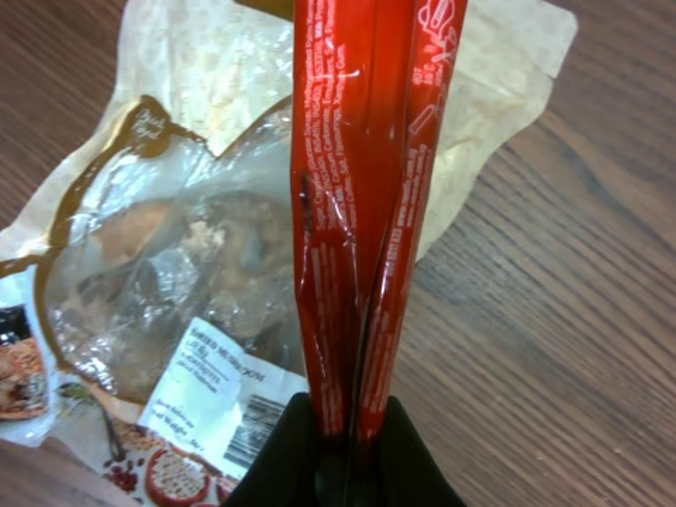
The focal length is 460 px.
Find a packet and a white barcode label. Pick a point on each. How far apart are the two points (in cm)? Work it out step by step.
Packet: pixel (117, 323), depth ≈ 14.9 cm
White barcode label: pixel (264, 410), depth ≈ 14.4 cm
Offset in the image plane ≈ 5.6 cm
Depth offset = 14.9 - 14.4 = 0.5 cm
Straight-line distance = √(offset in the image plane² + depth offset²) = √(5.6² + 0.5²) = 5.6 cm
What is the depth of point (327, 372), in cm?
8.1
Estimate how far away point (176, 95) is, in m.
0.158
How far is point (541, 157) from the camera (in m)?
0.171
